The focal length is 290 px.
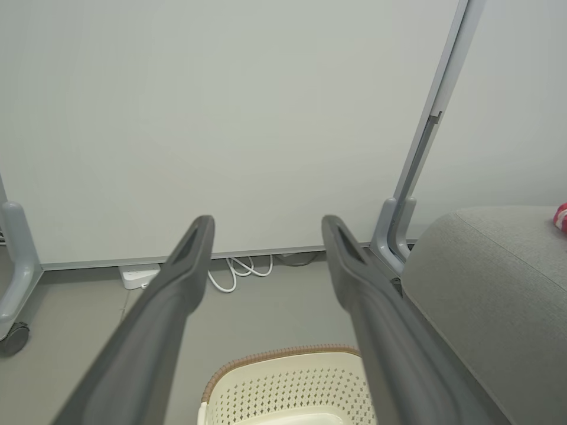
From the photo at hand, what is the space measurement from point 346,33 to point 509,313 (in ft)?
1.991

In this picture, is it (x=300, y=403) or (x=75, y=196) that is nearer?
(x=300, y=403)

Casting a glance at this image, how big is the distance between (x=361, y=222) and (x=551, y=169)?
2.533 ft

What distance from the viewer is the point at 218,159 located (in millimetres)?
656

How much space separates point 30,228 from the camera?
0.609 metres

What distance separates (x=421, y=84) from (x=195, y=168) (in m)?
0.593

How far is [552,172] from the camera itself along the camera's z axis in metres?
1.039

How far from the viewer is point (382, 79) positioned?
0.676 meters

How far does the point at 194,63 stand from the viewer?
0.545 meters

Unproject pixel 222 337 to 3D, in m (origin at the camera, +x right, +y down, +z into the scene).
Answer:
(-0.138, 0.284, 0.657)

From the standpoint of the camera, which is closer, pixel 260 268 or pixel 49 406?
pixel 49 406

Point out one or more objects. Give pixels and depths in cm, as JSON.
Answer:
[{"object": "seat", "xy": [491, 307], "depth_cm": 49.3}]

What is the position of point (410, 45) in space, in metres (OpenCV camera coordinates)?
(0.295, -0.388, 0.654)

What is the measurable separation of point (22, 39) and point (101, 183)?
28.4 cm

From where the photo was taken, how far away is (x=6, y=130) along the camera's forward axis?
1.658 feet

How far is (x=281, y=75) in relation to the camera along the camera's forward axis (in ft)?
1.986

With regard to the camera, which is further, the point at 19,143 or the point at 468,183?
the point at 468,183

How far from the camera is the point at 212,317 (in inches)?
27.50
